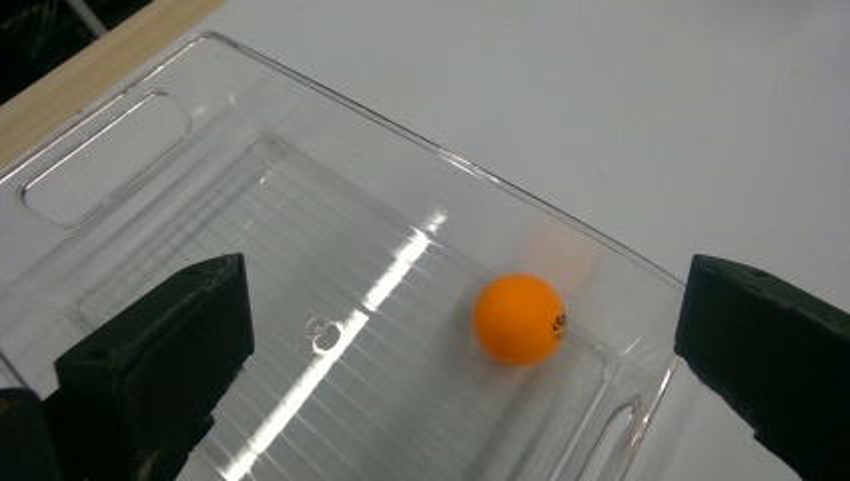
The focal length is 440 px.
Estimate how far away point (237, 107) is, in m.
0.31
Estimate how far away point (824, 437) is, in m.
0.06
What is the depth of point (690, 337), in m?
0.09
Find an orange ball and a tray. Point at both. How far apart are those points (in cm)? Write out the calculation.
Orange ball: pixel (520, 315), depth ≈ 17.9 cm
Tray: pixel (229, 159), depth ≈ 28.5 cm
Gap in the image plane ≈ 18.8 cm
Depth gap = 28.5 − 17.9 = 10.6 cm
Total distance = √(gap in the image plane² + depth gap²) = √(18.8² + 10.6²) = 21.6 cm
